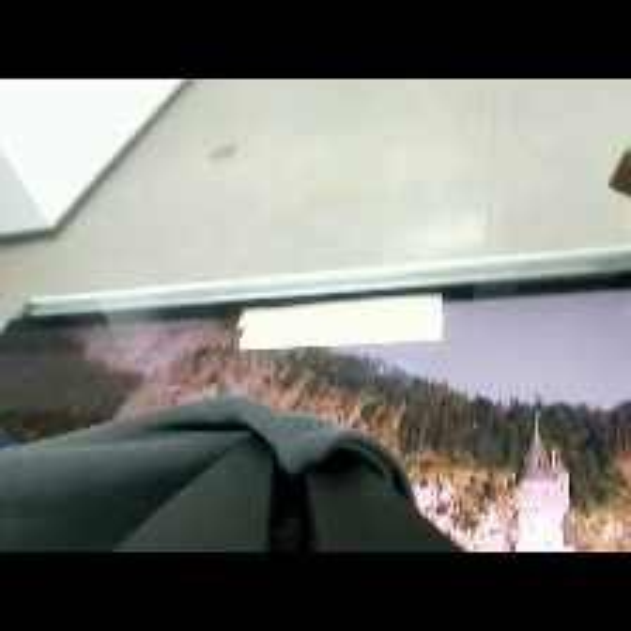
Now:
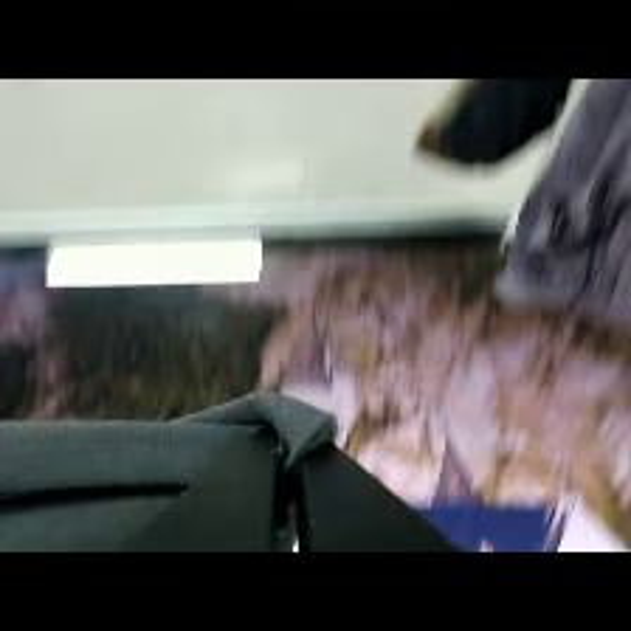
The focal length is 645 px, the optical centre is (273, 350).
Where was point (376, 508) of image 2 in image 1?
on the gripper
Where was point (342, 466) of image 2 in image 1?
on the gripper
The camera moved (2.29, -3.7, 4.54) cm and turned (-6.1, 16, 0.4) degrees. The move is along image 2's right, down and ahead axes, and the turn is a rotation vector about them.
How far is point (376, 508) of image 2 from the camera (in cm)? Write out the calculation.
Same point in image 1: it moves with the camera, so can't triangulate
Depth by eye ≈ 11.3 cm
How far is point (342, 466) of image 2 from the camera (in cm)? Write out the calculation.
Same point in image 1: it moves with the camera, so can't triangulate
Depth by eye ≈ 13.6 cm
